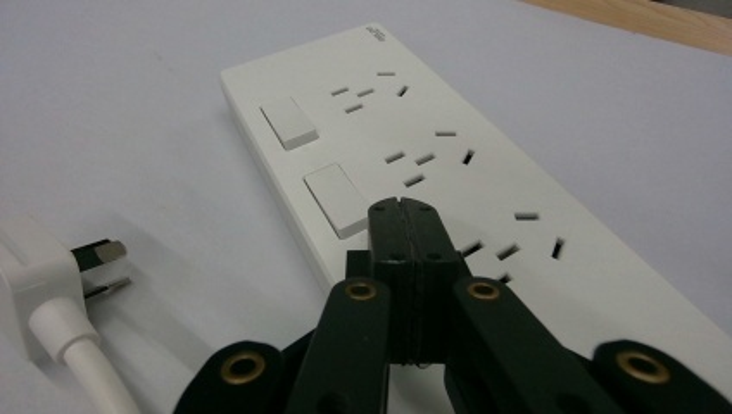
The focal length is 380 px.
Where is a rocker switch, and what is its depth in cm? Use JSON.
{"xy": [340, 202], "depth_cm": 12.4}
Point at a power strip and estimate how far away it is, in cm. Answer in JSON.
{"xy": [432, 164], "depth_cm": 13.3}
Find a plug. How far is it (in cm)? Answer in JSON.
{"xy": [54, 287], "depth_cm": 10.4}
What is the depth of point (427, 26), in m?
0.23
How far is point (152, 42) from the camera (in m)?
0.23
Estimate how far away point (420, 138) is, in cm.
14.1
